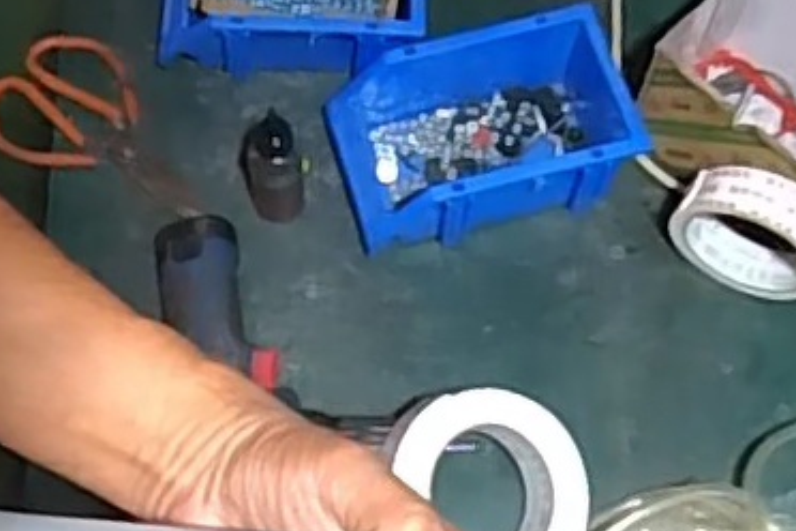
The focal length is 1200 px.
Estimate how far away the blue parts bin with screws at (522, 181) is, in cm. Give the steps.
Edge pixels: (340, 170), (628, 87)
Real size ≈ 19.8 cm
Size in the image = √((628 - 340)² + (170 - 87)²) = 300 px
Depth = focal length × real size / size in the image = 1200 × 19.8 / 300 = 79.2 cm
